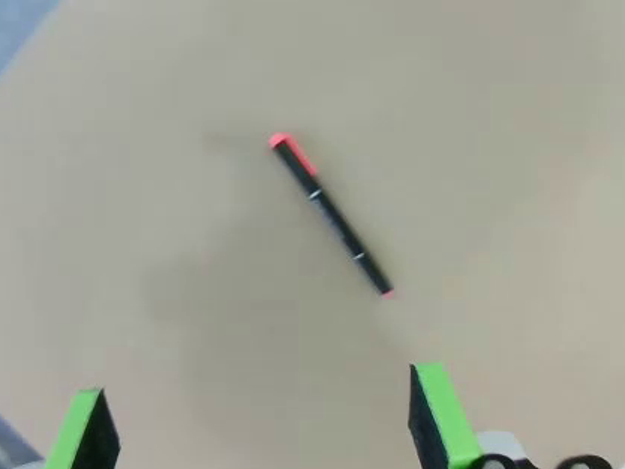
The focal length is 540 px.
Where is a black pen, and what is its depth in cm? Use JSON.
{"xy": [285, 146], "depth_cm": 36.5}
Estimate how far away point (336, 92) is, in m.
0.367
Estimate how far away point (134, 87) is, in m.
0.384
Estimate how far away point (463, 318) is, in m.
0.371
